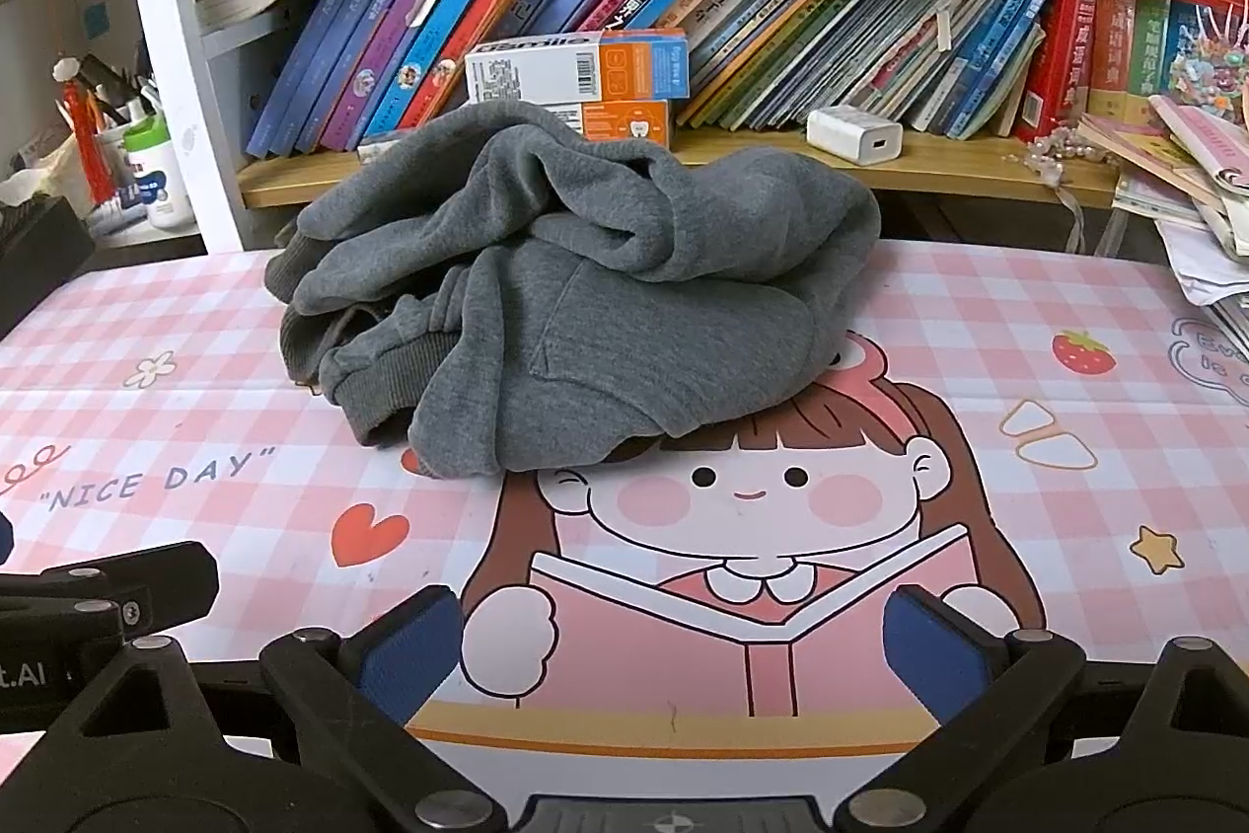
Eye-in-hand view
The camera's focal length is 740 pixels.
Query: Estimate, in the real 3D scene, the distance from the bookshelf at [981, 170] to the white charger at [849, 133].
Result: About 3.8 in
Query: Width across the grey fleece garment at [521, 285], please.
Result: About 4.8 in
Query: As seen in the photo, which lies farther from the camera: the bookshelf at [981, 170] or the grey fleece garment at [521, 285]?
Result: The bookshelf
